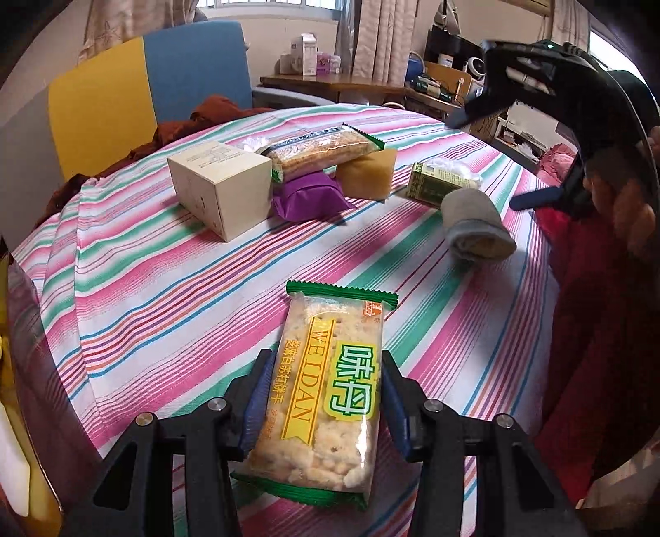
If the purple pouch were turned to face toward the rolled grey sock located at (474, 225), which way would it face in the image, right or left?
=> right
Which sits closer to the frame's left border: the long cracker bar or the rolled grey sock located at (474, 225)?
=> the long cracker bar
If the arm drove the camera straight at either of the weidan cracker packet located at (326, 397) or the purple pouch at the same speed, which would leave more time to stop before impact?
=> the purple pouch
If the camera were level and pointing due south, would the green carton located at (433, 187) be toward the west or east?
=> west
